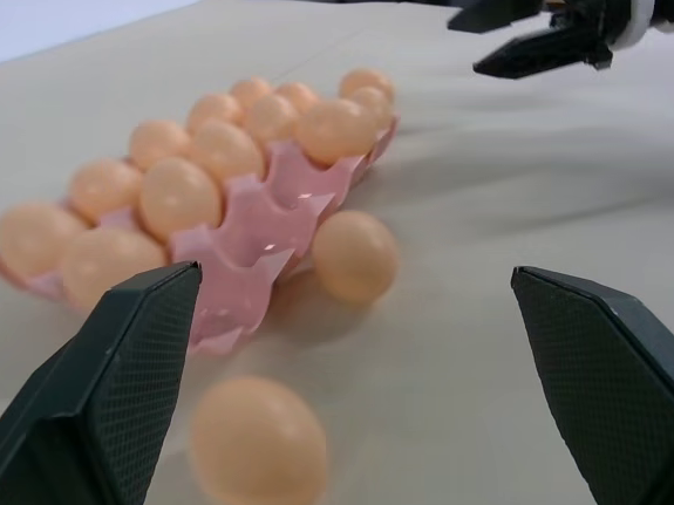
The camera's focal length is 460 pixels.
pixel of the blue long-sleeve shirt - not in the image
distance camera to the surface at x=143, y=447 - 70mm
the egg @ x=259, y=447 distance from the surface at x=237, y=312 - 84mm
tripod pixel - not in this picture
